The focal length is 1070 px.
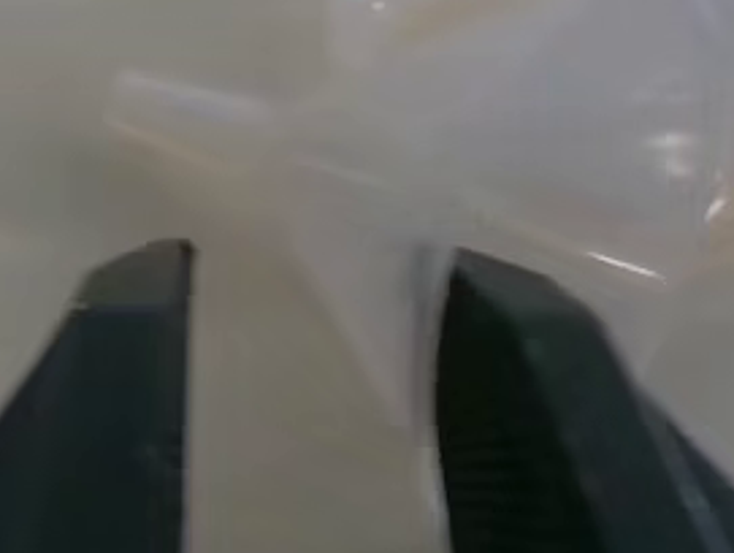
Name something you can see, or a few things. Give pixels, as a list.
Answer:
- funnel (521, 142)

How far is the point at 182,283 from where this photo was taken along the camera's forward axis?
8.3cm

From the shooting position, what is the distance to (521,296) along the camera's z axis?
85 mm

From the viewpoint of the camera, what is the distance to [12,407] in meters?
0.070

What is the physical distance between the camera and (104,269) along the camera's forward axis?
8.4cm

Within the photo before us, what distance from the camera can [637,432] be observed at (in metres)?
0.072

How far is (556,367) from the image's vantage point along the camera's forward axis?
75 mm

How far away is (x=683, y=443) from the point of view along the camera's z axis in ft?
0.241

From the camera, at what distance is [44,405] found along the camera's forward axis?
69 millimetres
